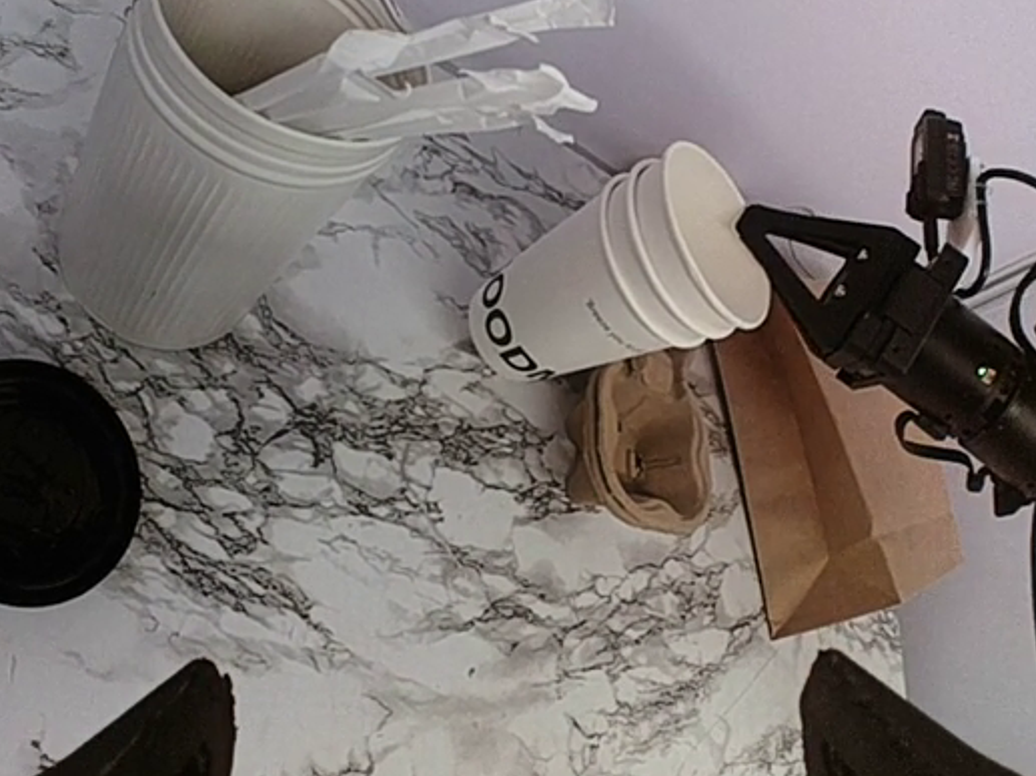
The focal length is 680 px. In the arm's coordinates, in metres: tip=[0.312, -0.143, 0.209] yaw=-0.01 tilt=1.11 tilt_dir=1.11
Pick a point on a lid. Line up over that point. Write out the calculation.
Lid: at (23, 476)
Where the gripper would land: (184, 676)
Offset right in the image ≈ -0.078 m
Offset up in the image ≈ 0.062 m
Image right, in the arm's axes = (cos(yaw), sin(yaw)) = (cos(-0.01), sin(-0.01)) = (1.000, -0.010)
Image up, in the arm's axes = (-sin(yaw), cos(yaw)) = (0.010, 1.000)
Move = offset right × image right + offset up × image up = -0.078 × (1.000, -0.010) + 0.062 × (0.010, 1.000) = (-0.077, 0.063) m
Goal = tip + move = (0.312, -0.143) + (-0.077, 0.063) = (0.235, -0.080) m
Length of the move = √((-0.077)² + 0.063²) = 0.099 m
Lined up before the move (within 0.02 m)? 0.099 ≥ 0.02, so no
